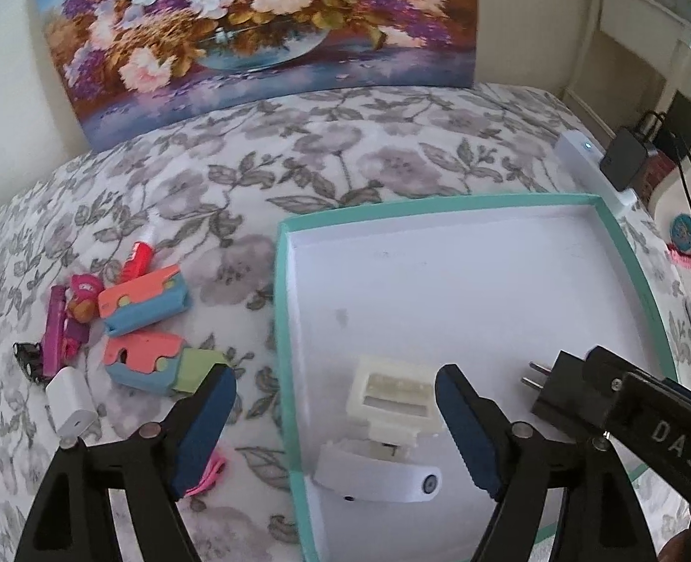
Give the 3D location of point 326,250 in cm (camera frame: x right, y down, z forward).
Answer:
(-1.3, -2.1, 21.7)

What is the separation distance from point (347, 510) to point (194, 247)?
22.2 cm

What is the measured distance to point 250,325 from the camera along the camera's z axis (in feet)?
0.649

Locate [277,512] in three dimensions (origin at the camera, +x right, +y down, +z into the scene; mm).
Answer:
(-39, 136, 139)

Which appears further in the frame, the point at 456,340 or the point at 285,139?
the point at 285,139

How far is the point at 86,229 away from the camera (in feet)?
0.847

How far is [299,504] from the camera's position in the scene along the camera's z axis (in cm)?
12.1

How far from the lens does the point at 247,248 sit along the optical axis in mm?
227

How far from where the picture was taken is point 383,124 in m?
0.293

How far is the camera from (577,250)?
212mm

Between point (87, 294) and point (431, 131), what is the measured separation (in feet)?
1.176

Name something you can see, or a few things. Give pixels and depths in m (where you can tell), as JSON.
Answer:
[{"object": "grey floral cover", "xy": [284, 168], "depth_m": 0.269}, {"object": "red tube", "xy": [137, 258], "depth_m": 0.210}, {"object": "purple stick", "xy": [54, 331]}, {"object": "small white charger cube", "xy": [71, 401]}, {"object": "big flower painting", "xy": [255, 18]}]

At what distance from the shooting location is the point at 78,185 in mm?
307

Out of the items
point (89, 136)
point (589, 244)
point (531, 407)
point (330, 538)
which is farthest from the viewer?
point (89, 136)

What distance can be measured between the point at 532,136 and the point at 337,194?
0.860 ft

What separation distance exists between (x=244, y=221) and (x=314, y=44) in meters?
0.251

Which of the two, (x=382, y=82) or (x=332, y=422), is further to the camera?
(x=382, y=82)

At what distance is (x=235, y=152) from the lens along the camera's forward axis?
28.8 cm
